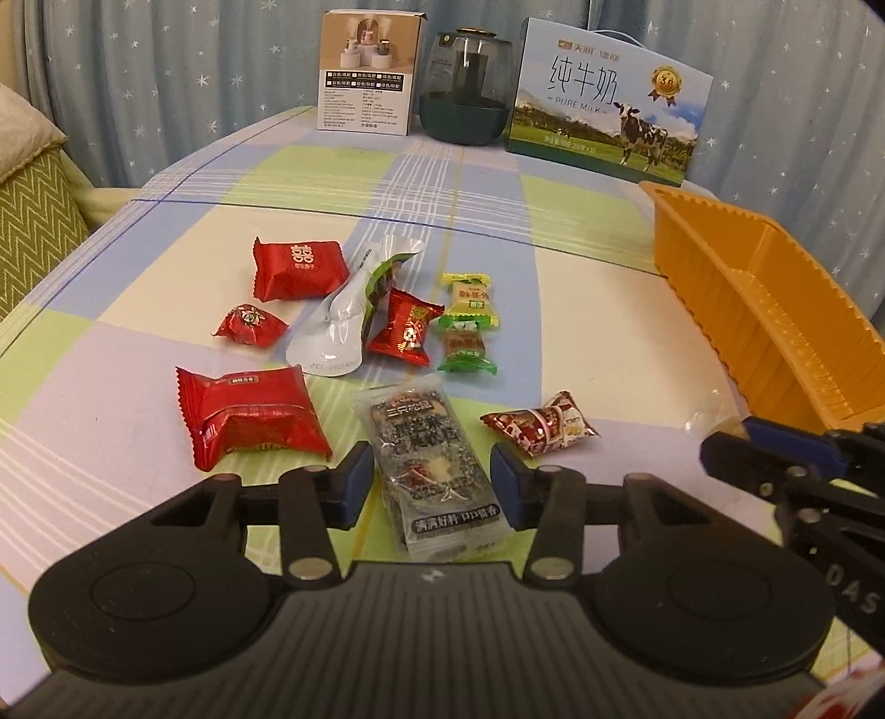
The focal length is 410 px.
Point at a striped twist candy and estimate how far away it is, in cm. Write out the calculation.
Position in the image: (540, 429)
Opposite edges: (534, 408), (547, 453)
Size in the image = sqrt((547 - 534)**2 + (453 - 408)**2) = 47 px
Real size ~ 2.2 cm
Distance from the camera = focal length * real size / size in the image = 410 * 2.2 / 47 = 19.2 cm
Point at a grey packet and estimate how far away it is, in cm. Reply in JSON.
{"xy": [435, 470], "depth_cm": 15.7}
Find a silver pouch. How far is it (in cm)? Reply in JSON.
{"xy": [343, 327], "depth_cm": 21.5}
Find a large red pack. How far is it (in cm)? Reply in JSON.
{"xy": [249, 421], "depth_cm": 15.5}
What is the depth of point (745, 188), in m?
0.645
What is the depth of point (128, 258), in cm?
27.3
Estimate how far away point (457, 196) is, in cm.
38.7
